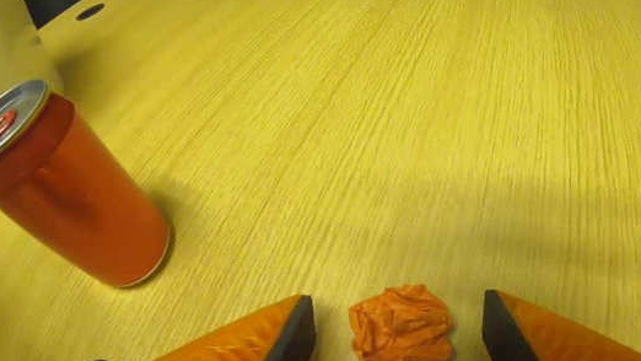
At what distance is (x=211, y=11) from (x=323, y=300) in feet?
1.206

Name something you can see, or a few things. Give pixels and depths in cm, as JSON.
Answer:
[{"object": "bench", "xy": [472, 107], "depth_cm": 22.6}, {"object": "crumpled paper", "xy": [402, 330], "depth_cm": 13.9}]

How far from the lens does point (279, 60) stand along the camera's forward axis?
0.297 metres

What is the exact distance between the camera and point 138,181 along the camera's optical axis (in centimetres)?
24.4

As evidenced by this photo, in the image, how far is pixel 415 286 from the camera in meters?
0.138

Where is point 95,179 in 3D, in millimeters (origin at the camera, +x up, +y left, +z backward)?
(-3, 96, -147)

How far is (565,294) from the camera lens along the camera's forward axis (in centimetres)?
14.2

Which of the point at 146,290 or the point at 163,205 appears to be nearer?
the point at 146,290

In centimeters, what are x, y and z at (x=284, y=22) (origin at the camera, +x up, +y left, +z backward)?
(16.2, 3.9, -33.8)

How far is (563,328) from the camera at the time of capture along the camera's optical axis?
0.105 metres

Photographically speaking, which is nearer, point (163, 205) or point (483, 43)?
point (163, 205)

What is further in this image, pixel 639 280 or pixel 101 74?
pixel 101 74

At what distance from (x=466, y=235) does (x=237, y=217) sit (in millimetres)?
117

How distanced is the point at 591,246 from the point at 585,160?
0.061m

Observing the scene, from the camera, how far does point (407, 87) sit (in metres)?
0.248

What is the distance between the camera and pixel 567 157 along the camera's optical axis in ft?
0.610

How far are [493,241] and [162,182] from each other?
195 mm

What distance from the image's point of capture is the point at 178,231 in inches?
8.30
